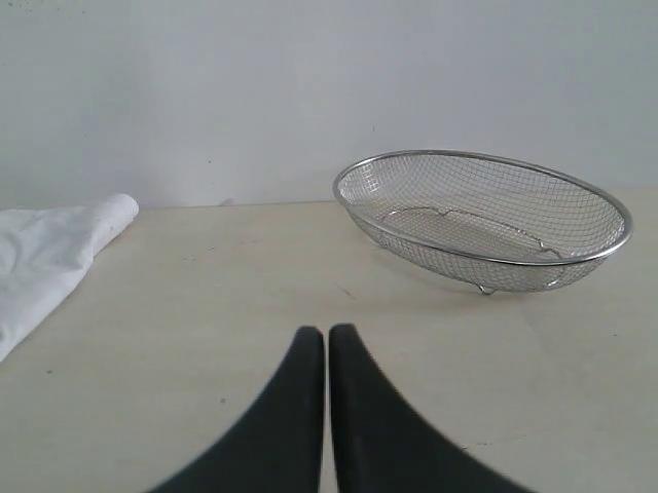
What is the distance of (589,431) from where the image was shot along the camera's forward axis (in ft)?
1.136

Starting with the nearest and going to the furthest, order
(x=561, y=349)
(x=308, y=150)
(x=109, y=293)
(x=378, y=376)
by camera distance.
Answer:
(x=378, y=376) < (x=561, y=349) < (x=109, y=293) < (x=308, y=150)

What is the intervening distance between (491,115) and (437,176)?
0.101 meters

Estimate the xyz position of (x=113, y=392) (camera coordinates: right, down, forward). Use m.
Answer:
(-0.171, 0.135, 0.409)

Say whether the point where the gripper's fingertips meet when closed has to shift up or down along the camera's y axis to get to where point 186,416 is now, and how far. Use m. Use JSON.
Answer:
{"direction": "down", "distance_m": 0.112}

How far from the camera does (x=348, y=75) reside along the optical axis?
0.622 meters

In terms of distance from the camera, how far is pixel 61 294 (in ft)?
1.724

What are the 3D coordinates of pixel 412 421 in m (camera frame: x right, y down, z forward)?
(0.013, 0.030, 0.076)

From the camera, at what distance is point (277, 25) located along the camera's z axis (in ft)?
1.955

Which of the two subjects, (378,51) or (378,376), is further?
(378,51)

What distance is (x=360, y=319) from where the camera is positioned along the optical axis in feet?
1.548

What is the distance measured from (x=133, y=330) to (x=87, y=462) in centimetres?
14.7

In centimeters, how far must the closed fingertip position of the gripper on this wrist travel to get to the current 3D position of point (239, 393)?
30.4

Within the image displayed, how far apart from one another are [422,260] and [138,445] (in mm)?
285

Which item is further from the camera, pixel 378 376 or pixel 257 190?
pixel 257 190

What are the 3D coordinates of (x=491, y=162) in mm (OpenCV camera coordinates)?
(209, -79, 647)

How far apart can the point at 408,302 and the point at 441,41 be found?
31.3cm

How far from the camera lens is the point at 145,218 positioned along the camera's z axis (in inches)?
28.11

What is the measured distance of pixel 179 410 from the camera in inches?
15.25

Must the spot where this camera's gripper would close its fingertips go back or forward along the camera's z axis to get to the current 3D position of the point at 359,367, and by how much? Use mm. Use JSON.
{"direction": "back", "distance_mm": 27}

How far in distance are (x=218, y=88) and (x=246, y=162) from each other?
10.4 centimetres

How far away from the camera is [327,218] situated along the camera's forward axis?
2.224 ft

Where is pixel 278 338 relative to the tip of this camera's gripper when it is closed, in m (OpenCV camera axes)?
(-0.044, 0.071, 0.337)

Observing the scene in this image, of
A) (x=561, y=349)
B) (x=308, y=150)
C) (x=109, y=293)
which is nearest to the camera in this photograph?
(x=561, y=349)

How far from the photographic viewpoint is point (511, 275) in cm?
43.0

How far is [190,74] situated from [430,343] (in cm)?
43.3

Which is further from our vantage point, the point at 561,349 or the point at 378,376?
the point at 561,349
